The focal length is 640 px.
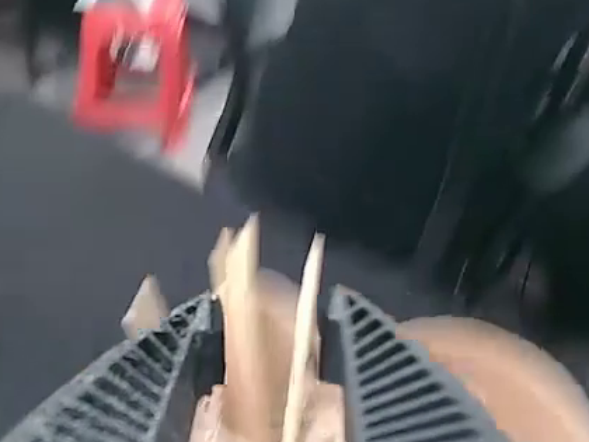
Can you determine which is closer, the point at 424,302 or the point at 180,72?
the point at 424,302

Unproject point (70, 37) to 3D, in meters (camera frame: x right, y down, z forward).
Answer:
(-0.653, -0.537, 1.815)

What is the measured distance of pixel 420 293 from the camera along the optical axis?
1.639 feet

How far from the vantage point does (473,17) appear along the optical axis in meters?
0.63

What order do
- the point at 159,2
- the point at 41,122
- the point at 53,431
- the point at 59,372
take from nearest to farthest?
the point at 53,431
the point at 59,372
the point at 41,122
the point at 159,2

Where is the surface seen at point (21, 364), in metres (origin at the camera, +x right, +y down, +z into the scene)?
(-0.171, 0.090, 0.396)

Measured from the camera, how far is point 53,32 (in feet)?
5.96

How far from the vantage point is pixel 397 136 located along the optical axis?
0.75 meters

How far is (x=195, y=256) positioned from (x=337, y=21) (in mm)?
338

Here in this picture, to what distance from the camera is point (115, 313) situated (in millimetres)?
437

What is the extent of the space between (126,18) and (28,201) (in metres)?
1.00

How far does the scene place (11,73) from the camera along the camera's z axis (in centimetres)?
170.4

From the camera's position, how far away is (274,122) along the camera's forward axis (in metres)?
0.80

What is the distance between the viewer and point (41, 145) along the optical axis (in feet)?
1.87

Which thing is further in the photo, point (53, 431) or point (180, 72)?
point (180, 72)

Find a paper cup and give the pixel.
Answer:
(518, 394)

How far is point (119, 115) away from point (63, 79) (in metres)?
0.31

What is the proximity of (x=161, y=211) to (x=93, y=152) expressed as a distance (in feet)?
0.34
